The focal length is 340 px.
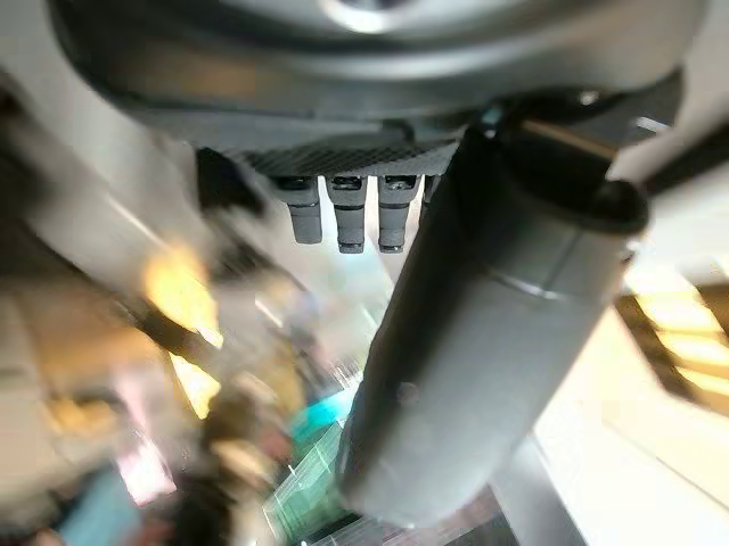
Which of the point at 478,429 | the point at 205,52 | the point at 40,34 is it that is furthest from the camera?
the point at 40,34

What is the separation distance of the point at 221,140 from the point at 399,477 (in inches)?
3.24

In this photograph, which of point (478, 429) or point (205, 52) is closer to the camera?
point (205, 52)

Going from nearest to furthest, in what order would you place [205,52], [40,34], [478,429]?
[205,52] → [478,429] → [40,34]

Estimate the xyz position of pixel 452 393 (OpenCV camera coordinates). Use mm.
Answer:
(13, 19, 66)

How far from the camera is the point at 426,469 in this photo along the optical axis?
3.03 inches

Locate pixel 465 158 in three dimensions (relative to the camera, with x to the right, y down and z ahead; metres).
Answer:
(0.013, -0.021, 0.055)

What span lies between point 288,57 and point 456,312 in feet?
0.146

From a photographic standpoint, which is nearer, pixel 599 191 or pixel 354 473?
pixel 599 191

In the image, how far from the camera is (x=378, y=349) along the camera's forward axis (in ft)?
0.246

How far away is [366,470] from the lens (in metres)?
0.085

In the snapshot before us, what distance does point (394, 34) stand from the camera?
0.143ft

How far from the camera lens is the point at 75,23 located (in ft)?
0.142

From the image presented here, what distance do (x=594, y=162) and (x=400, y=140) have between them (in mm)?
34

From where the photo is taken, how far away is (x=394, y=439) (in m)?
0.074

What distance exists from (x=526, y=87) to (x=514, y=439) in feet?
0.216

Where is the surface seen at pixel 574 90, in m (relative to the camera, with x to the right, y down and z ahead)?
(0.027, -0.028, 0.049)

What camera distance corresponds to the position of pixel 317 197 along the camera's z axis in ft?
0.439

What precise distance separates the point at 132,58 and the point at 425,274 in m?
0.054

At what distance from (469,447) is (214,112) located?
0.080 metres

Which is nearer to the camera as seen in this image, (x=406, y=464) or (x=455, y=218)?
(x=455, y=218)

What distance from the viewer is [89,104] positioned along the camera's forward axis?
0.253m

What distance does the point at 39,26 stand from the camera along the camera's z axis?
211 millimetres
